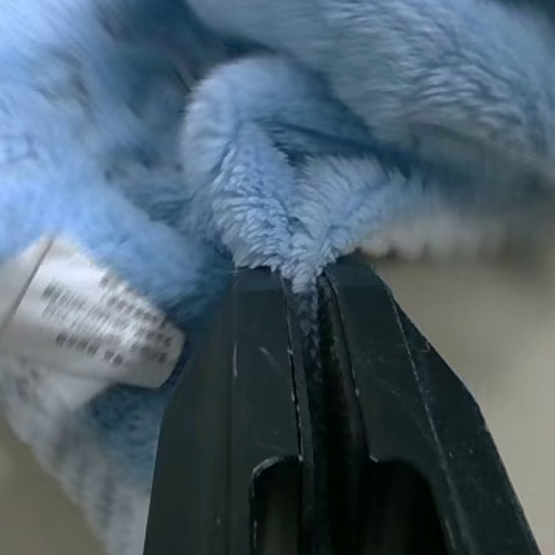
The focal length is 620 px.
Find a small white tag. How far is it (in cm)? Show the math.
Position in the image: (78, 323)
Opposite edges: (23, 291), (179, 355)
Size in the image = √((179 − 23)² + (355 − 291)²) = 169 px
Actual size ≈ 2.5 cm
Distance = focal length × actual size ÷ size in the image = 620 × 2.5 ÷ 169 = 9.2 cm
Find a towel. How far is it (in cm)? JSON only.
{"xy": [405, 59], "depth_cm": 8.0}
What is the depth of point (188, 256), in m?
0.097
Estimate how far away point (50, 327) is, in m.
0.089
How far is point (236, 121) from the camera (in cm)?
9.3
